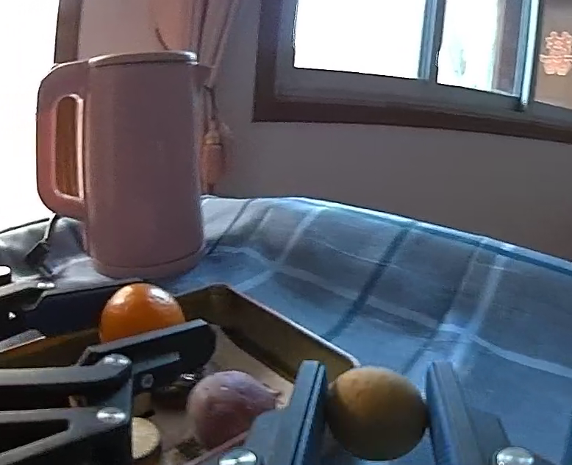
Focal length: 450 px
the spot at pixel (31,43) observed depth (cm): 98.7
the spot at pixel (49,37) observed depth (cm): 99.8
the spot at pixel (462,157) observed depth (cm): 152.4
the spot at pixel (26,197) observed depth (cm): 110.6
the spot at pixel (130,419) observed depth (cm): 10.4
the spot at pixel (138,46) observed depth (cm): 104.7
